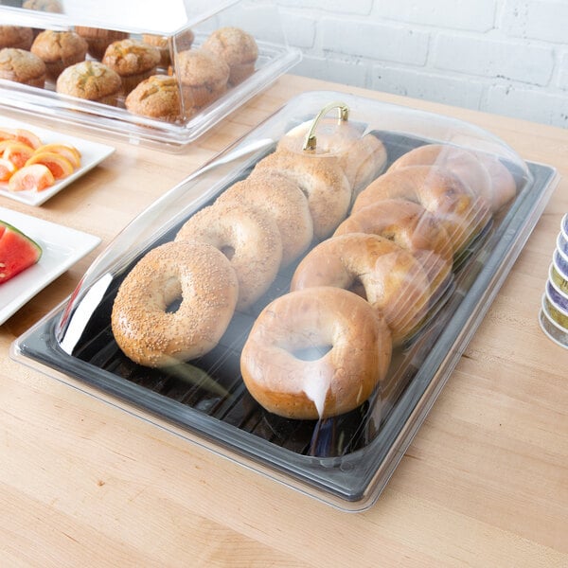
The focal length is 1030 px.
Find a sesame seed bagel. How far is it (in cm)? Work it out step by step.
Pixel: (163, 291)
Edge pixels: (125, 354), (223, 255)
Span in the image = √((223 - 125)² + (354 - 255)²) = 139 px
Actual span ≈ 11.5 cm
Distance = focal length · actual span / span in the image = 1030 · 11.5 / 139 = 85.2 cm
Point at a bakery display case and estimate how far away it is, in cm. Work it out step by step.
Pixel: (303, 299)
Edge pixels: (102, 398), (549, 167)
Span in the image = √((549 - 102)² + (398 - 167)²) = 503 px
Actual span ≈ 41.8 cm
Distance = focal length · actual span / span in the image = 1030 · 41.8 / 503 = 85.6 cm
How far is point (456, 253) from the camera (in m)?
0.93
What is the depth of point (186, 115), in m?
1.23
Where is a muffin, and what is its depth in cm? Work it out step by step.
Pixel: (90, 82)
Edge pixels: (58, 78), (120, 87)
Span in the image = √((120 - 58)² + (87 - 78)²) = 63 px
Actual span ≈ 7.7 cm
Distance = focal length · actual span / span in the image = 1030 · 7.7 / 63 = 125.9 cm
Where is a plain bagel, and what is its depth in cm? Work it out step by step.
Pixel: (316, 354)
Edge pixels: (242, 377), (386, 329)
Span in the image = √((386 - 242)² + (377 - 329)²) = 152 px
Actual span ≈ 11.6 cm
Distance = focal length · actual span / span in the image = 1030 · 11.6 / 152 = 78.6 cm
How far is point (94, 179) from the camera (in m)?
1.15
